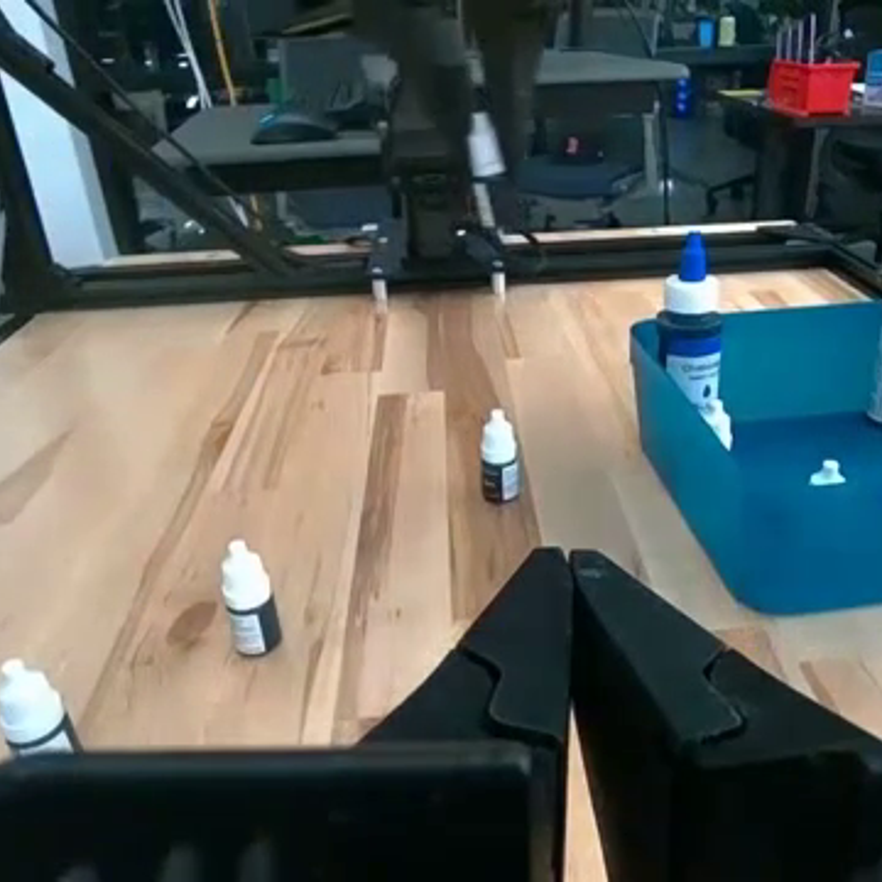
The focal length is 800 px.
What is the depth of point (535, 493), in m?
0.421
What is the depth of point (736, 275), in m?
0.742
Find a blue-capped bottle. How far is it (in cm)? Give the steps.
Pixel: (689, 317)
Edges: (657, 319), (721, 319)
Span in pixels = 721 - 657 = 64 px
Actual span ≈ 3.3 cm
Depth = focal length × actual span / span in pixels = 800 × 3.3 / 64 = 41.2 cm
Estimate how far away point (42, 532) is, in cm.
40.5
